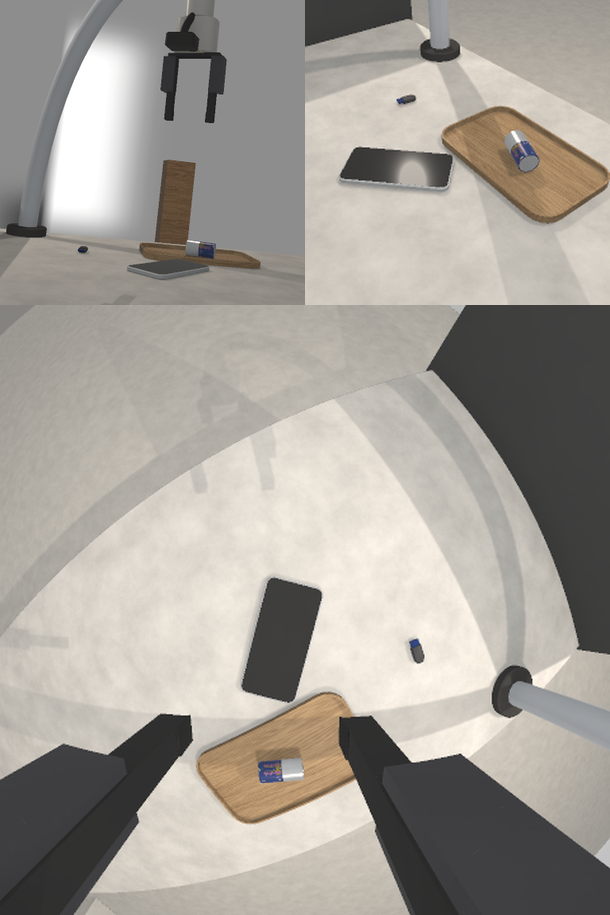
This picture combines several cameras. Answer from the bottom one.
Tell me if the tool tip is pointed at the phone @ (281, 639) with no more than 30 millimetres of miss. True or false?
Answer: true
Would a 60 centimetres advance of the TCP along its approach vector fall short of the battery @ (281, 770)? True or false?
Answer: false
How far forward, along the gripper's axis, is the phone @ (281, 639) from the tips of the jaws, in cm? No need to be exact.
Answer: Roughly 26 centimetres ahead of the tips.
